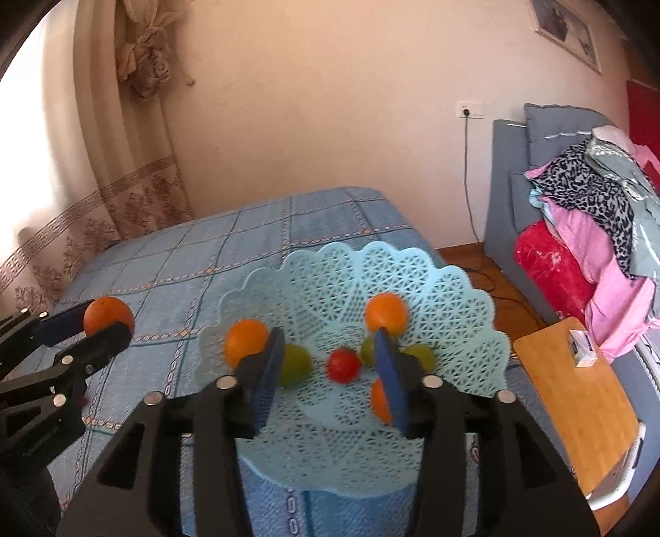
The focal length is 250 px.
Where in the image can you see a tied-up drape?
(142, 46)

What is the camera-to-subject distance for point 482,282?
1.268 metres

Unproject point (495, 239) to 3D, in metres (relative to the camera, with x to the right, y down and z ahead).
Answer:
(1.034, -0.192, 1.301)

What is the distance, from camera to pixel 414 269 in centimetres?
22.7

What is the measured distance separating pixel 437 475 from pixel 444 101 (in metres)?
1.419

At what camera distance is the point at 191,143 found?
1002mm

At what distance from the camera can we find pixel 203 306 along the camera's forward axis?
299 millimetres

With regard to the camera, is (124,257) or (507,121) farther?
(507,121)

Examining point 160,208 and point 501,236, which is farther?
point 501,236

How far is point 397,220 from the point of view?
400mm

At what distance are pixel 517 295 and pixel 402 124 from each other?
110.8 cm

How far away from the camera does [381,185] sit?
122.2 cm

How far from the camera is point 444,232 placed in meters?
1.403

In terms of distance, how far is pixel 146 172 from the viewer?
2.918 ft

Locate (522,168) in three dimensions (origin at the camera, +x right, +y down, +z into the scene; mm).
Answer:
(1086, -569, 1013)

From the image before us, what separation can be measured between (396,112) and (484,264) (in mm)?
1043

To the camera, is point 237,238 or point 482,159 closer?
point 237,238

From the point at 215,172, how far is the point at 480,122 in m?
1.430
